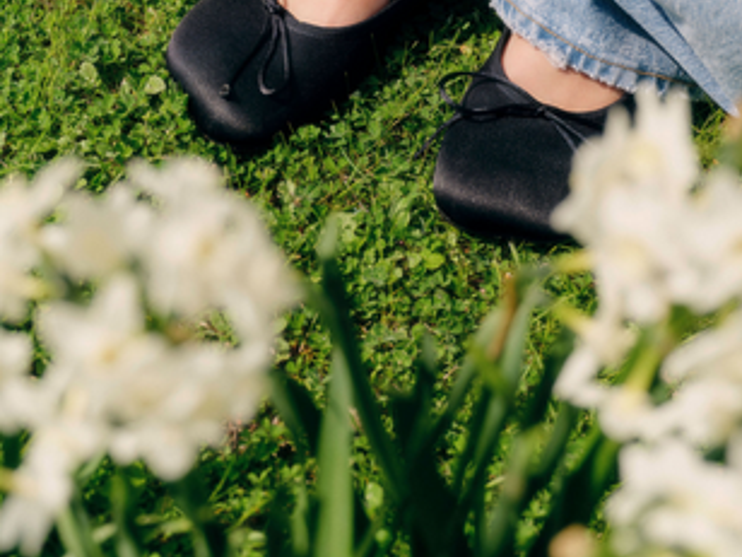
Question: Estimate depth: the shoe toe cap at [502, 179]. Report lengths in cm. Format: JSON
Answer: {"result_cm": 71.7}

Question: Between the green leaf at [336, 490] and the black leather shoe at [278, 47], what's closest to the camera? Format: JSON
Answer: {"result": "green leaf"}

Question: What's the straight distance from the green leaf at [336, 490] over to the denim hem at [584, 56] in cm? Format: JSON
Answer: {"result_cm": 34.3}

Question: Quick one: the surface at [733, 555] nearer the lens than the denim hem at [584, 56]? Format: JSON
Answer: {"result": true}

